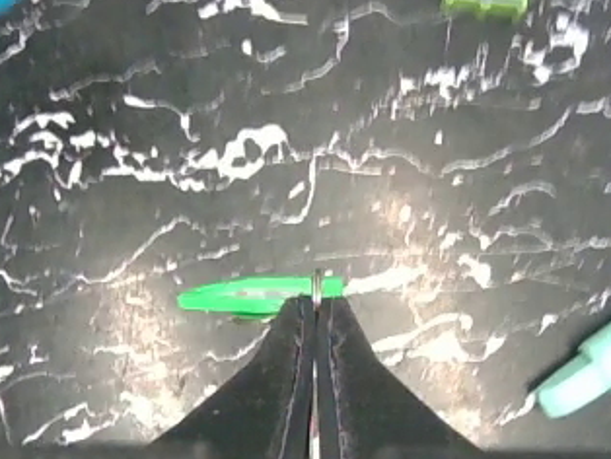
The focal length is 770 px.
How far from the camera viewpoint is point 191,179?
0.452 m

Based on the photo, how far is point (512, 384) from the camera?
438 mm

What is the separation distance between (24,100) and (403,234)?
0.787 feet

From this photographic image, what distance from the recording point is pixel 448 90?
452 millimetres

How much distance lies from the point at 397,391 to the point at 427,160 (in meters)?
0.364

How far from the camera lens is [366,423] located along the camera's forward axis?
8.5 centimetres

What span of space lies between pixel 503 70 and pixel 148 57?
0.212 m

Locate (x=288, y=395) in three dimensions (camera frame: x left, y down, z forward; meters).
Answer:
(0.002, 0.020, 0.094)

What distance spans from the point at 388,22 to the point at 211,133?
12.5 centimetres

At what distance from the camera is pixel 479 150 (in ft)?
1.473

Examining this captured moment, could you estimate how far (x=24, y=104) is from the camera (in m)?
0.458

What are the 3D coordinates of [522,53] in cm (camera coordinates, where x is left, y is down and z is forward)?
(-13.0, -10.6, 45.3)

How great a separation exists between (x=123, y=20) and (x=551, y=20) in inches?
10.18

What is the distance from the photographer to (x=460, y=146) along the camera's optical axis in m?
0.449

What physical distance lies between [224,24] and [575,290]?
0.261 metres

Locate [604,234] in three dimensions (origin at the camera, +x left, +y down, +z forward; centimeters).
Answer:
(-17.6, 0.3, 44.3)

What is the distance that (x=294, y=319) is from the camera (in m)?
0.129

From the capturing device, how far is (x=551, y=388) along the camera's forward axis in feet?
1.371
